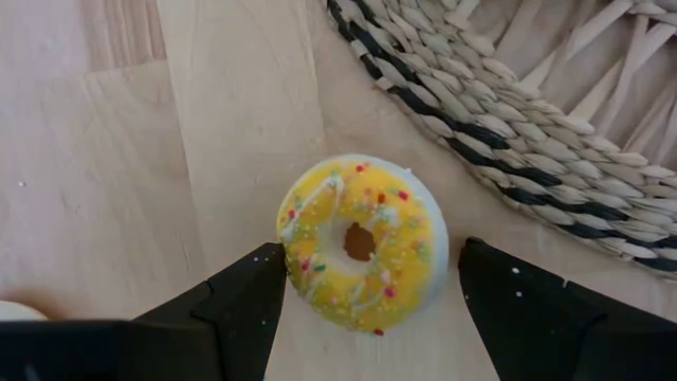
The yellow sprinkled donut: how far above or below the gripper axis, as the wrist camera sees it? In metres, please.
0.01 metres up
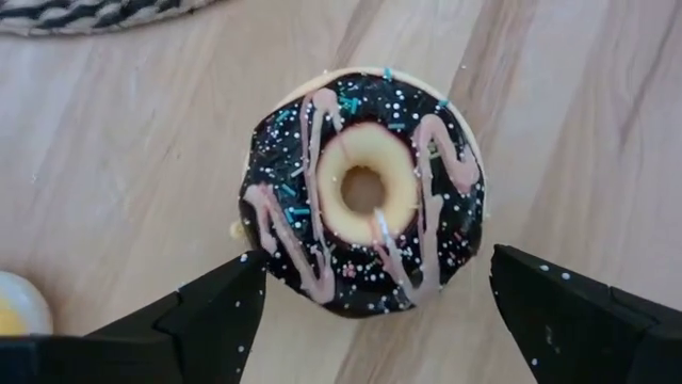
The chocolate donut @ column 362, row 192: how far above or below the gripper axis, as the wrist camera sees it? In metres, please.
0.02 metres up
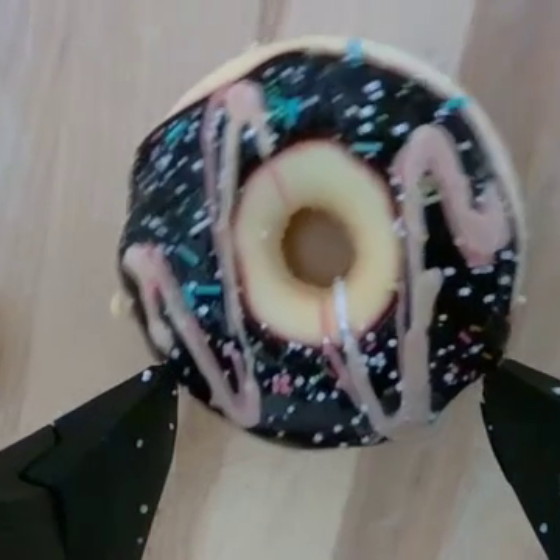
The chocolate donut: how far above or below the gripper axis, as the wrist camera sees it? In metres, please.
0.03 metres up
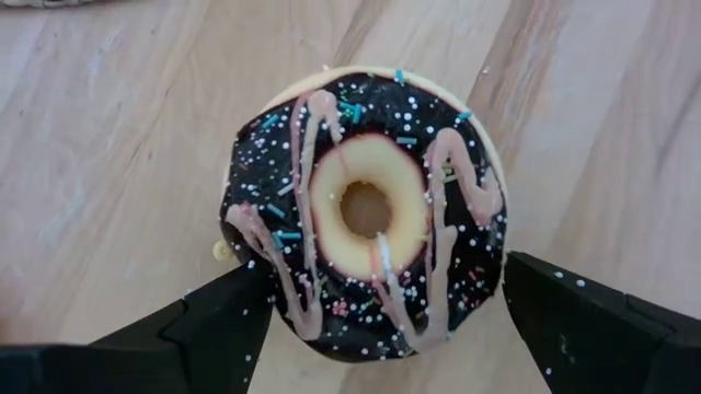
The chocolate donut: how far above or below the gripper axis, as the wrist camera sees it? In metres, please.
0.02 metres up
